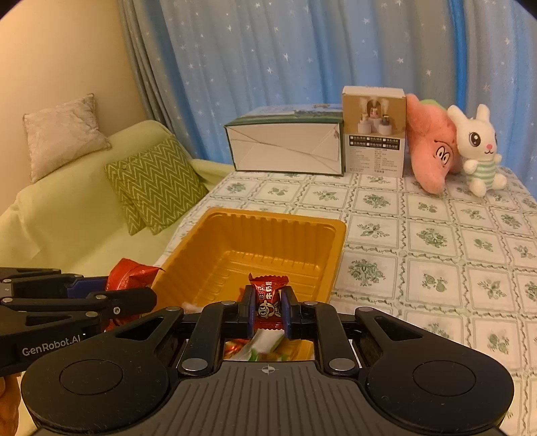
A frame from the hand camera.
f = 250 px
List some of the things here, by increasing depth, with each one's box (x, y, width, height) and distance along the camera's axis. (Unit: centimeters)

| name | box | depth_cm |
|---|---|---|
| yellow plastic bin | [152, 208, 194, 152] | 37.8 |
| pink starfish plush toy | [406, 94, 56, 101] | 41.1 |
| brown product box | [342, 86, 64, 91] | 43.5 |
| white cardboard box | [225, 104, 119, 71] | 50.5 |
| light green sofa | [0, 120, 233, 156] | 92.9 |
| green zigzag pillow | [118, 136, 90, 98] | 108.4 |
| green zigzag pillow | [105, 161, 41, 74] | 109.7 |

